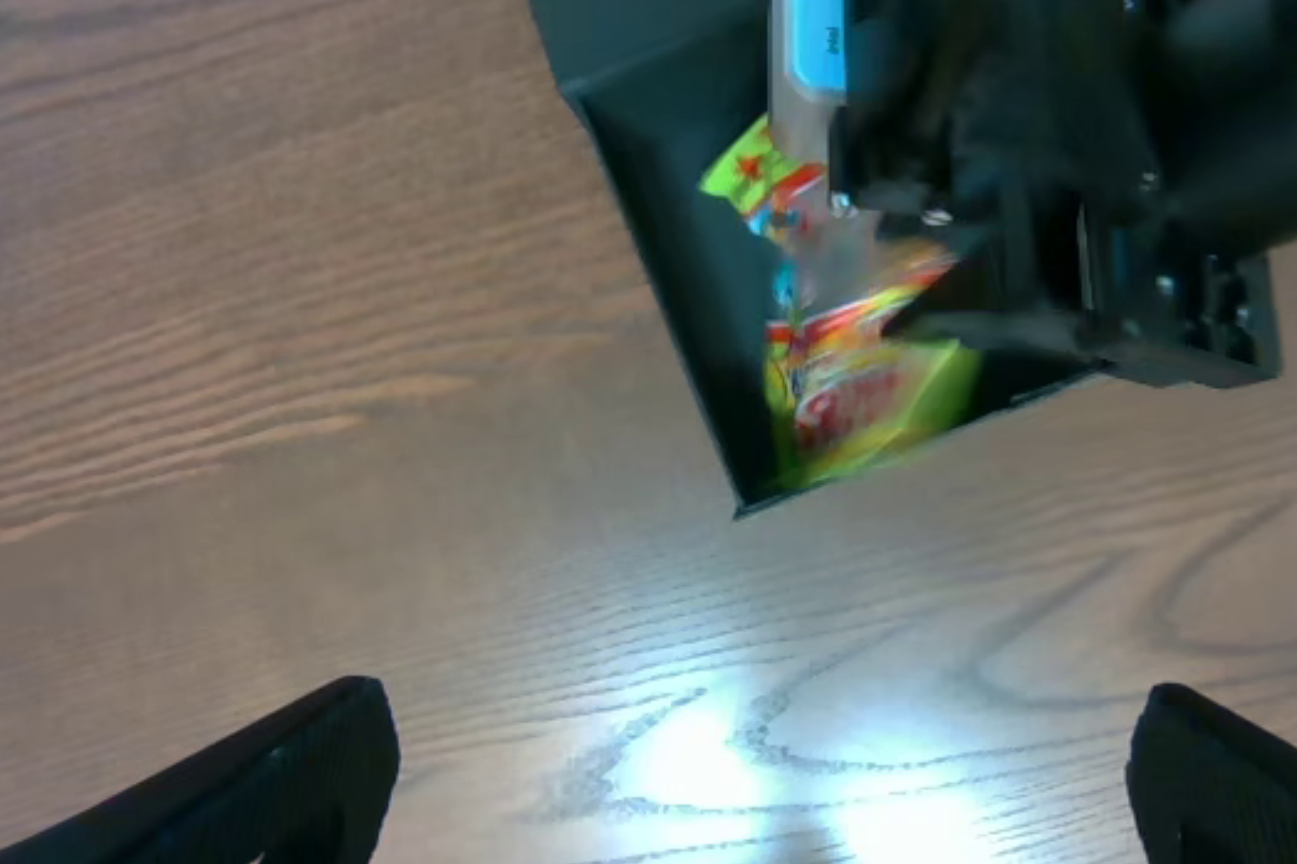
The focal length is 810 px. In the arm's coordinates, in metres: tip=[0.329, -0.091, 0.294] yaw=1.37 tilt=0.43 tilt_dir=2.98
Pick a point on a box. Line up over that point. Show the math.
Box: pixel (654, 53)
Where the gripper would land: (763, 491)
Gap right in the image: about -0.043 m
Gap up in the image: about 0.177 m
Image right, in the arm's axes = (cos(yaw), sin(yaw)) = (cos(1.37), sin(1.37)) = (0.199, 0.980)
Image up, in the arm's axes = (-sin(yaw), cos(yaw)) = (-0.980, 0.199)
Move = gap right * image right + gap up * image up = -0.043 * (0.199, 0.980) + 0.177 * (-0.980, 0.199) = (-0.182, -0.007) m
Target = tip + move = (0.329, -0.091) + (-0.182, -0.007) = (0.147, -0.098) m
Distance to move = sqrt((-0.182)^2 + (-0.007)^2) = 0.182 m
Lined up to begin with (within 0.02 m)? 0.182 >= 0.02, so no
